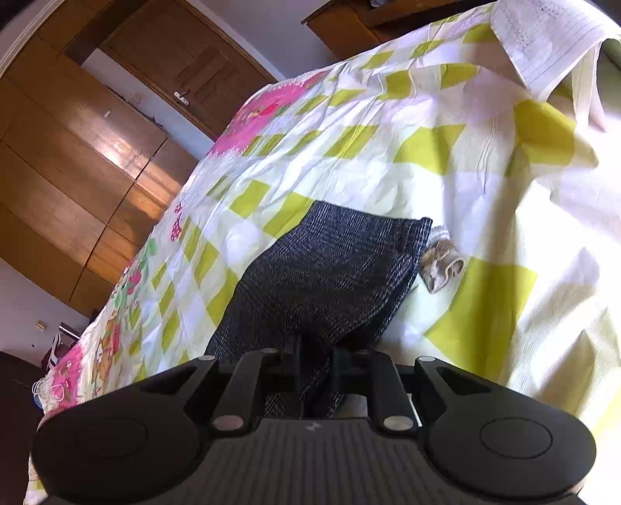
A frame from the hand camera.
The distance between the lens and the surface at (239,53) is 2265 mm.
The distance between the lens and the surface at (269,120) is 607 mm.
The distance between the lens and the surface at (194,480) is 38 mm.
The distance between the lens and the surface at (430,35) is 307 mm.
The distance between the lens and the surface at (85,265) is 1815 mm.
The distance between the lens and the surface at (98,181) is 1666 mm.
